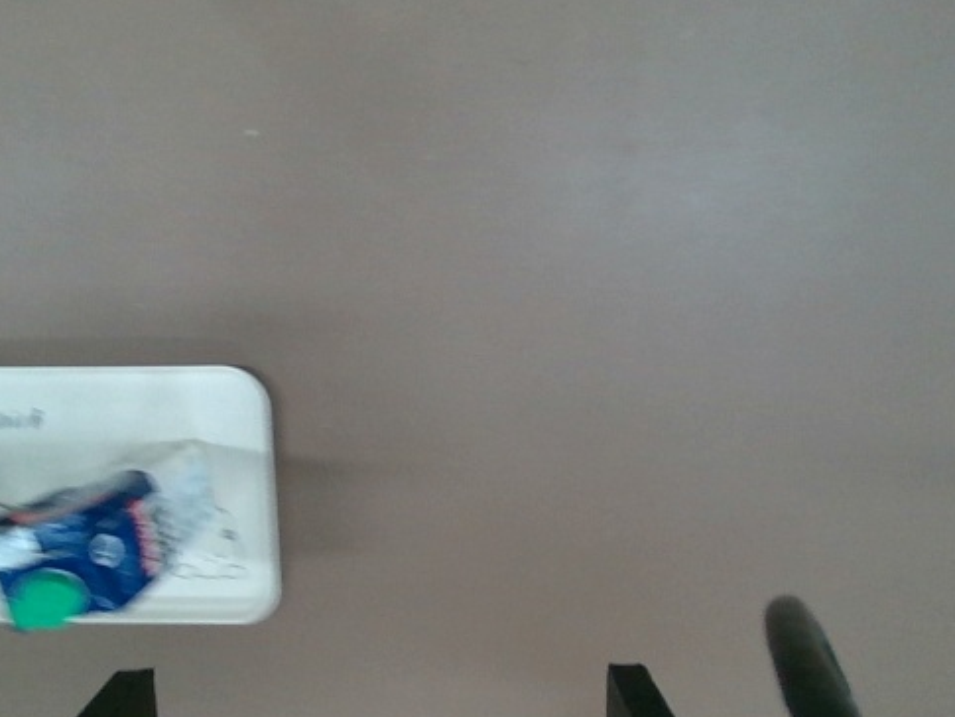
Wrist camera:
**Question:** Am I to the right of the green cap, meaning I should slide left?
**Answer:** Yes.

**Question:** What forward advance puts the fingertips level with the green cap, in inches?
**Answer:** 9.9 inches.

